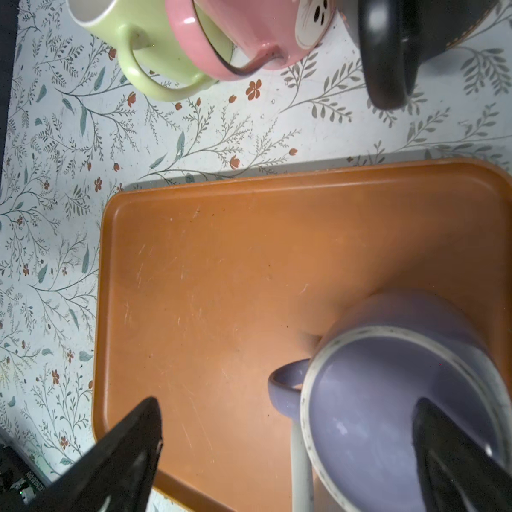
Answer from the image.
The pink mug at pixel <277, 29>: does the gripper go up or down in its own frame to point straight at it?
up

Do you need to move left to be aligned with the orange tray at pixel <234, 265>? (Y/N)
Y

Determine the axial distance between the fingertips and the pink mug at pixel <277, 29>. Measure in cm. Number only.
17.0

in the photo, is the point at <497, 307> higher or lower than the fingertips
higher

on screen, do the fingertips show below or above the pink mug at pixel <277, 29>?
below

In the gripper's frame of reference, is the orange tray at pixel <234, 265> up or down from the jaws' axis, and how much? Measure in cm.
3.6 down

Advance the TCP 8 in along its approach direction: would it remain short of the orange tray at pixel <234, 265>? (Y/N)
N

